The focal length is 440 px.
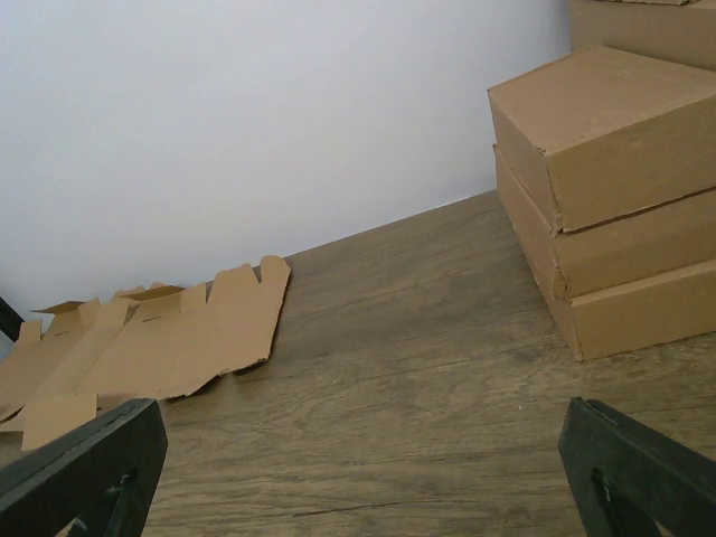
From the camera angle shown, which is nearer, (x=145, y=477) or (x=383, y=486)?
(x=145, y=477)

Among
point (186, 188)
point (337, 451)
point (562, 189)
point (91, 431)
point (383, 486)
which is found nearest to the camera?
point (91, 431)

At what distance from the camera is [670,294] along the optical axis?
260 mm

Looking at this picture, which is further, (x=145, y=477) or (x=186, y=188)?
(x=186, y=188)

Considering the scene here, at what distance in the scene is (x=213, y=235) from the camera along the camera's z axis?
27.15 inches

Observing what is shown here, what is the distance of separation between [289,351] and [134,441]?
1.220ft

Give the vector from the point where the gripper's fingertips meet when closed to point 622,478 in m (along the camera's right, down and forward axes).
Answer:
(0.045, 0.002, -0.020)

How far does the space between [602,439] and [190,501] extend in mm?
346

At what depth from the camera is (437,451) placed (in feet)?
0.944

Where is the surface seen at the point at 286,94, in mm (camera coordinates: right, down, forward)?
(-89, -224, 561)

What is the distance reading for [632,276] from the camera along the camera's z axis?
0.855 ft

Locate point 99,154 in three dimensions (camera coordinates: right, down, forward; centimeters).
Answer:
(-37.9, -16.8, 63.8)

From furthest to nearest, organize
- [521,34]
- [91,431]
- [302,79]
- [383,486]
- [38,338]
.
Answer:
[38,338] → [302,79] → [521,34] → [383,486] → [91,431]

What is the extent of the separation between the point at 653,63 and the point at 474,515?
11.41 inches

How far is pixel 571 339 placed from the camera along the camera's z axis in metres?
0.299

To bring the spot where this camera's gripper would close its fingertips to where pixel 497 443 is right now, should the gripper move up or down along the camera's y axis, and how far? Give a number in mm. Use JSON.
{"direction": "down", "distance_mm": 77}

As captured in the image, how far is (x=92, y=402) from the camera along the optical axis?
0.459 m

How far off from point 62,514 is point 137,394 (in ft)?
1.635

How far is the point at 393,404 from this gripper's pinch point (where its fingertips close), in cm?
25.4

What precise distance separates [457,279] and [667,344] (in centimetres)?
18.9

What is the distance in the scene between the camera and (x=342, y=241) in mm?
627

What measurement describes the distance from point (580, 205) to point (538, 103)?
95 mm

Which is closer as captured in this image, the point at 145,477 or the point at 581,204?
the point at 145,477

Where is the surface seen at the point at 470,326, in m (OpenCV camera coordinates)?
(0.098, 0.049, 0.373)

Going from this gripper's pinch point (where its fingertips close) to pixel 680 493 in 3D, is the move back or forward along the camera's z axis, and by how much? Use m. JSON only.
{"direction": "back", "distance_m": 0.033}

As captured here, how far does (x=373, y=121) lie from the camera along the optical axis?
0.567 metres

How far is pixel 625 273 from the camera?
259 mm
